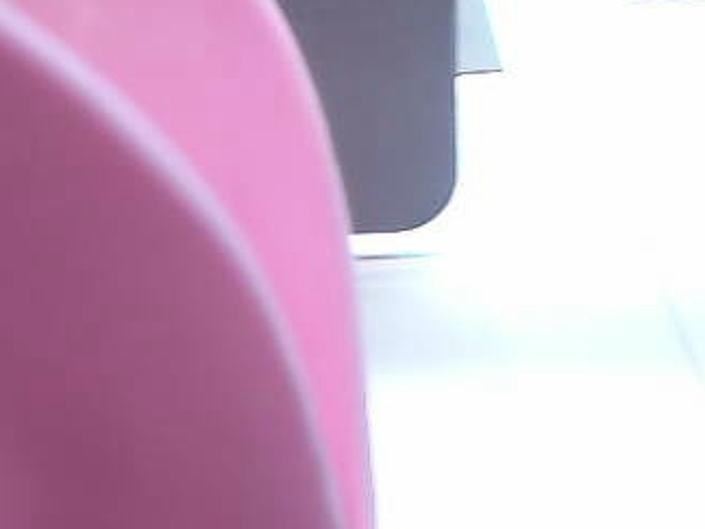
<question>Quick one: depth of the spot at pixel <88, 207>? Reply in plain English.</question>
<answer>Maybe 2.5 in.</answer>
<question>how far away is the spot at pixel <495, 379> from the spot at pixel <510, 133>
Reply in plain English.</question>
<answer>Just about 10.4 in.</answer>
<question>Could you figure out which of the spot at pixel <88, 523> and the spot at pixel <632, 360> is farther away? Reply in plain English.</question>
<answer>I think the spot at pixel <632, 360>.</answer>
